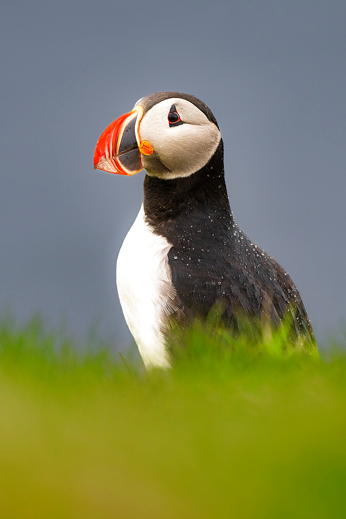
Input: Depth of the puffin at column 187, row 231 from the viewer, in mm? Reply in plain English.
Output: The puffin at column 187, row 231 appears at a camera distance of 578 mm.
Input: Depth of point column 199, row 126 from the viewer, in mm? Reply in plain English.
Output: Point column 199, row 126 appears at a camera distance of 576 mm.
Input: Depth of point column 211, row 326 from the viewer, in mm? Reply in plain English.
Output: Point column 211, row 326 appears at a camera distance of 545 mm.
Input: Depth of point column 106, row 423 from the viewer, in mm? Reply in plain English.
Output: Point column 106, row 423 appears at a camera distance of 389 mm.
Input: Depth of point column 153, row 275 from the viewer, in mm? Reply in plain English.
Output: Point column 153, row 275 appears at a camera distance of 564 mm.
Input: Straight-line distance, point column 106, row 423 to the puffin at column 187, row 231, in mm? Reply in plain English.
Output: The direct distance between point column 106, row 423 and the puffin at column 187, row 231 works out to 212 mm.
